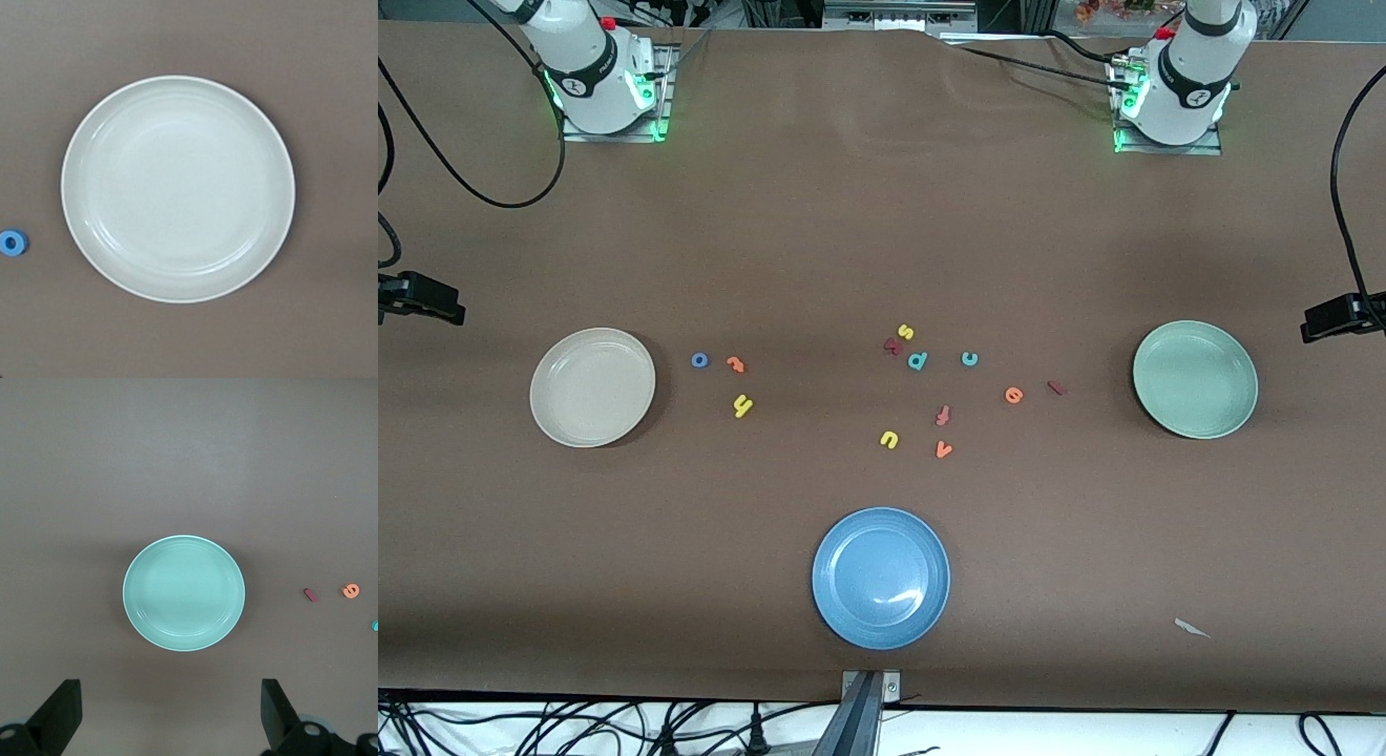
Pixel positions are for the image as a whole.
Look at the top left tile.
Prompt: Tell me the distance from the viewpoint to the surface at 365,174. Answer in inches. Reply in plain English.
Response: The camera is 19.2 inches from the surface at 365,174.

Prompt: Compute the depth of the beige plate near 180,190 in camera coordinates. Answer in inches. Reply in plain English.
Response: Looks like 19.8 inches.

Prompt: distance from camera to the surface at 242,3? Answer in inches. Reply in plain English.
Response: 18.3 inches or so.

